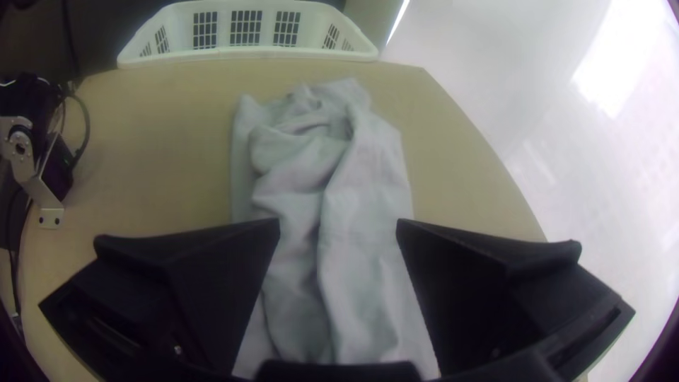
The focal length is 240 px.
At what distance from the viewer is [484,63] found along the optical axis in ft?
1.615

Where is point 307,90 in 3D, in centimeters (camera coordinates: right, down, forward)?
(-4.1, -9.0, 29.7)

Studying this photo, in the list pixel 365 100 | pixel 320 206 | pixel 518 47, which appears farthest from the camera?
pixel 518 47

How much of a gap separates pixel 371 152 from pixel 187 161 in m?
0.190

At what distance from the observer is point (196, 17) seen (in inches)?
21.80

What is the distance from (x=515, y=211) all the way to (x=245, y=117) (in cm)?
40.8

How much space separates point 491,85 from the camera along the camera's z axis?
19.09 inches

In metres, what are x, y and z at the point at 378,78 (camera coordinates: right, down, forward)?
(0.073, -0.159, 0.437)

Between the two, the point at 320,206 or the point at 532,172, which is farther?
the point at 532,172

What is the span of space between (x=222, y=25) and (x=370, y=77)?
1.775ft

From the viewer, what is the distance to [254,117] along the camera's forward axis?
0.871ft

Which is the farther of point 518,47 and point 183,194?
point 518,47

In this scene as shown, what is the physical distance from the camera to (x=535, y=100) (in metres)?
0.382

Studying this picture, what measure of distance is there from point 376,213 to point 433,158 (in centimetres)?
15.5

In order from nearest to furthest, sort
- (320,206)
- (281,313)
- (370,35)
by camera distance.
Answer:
(281,313), (320,206), (370,35)

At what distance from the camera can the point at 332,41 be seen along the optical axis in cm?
66.3

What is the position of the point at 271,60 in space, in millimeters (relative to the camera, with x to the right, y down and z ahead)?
(-121, -179, 388)

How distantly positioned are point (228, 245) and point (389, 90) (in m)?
0.400

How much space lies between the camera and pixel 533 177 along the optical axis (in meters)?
0.400

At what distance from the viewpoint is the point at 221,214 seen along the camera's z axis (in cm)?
19.7

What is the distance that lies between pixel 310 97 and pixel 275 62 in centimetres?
16.4

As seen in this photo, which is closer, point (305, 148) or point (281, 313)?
point (281, 313)

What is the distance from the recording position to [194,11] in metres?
0.536
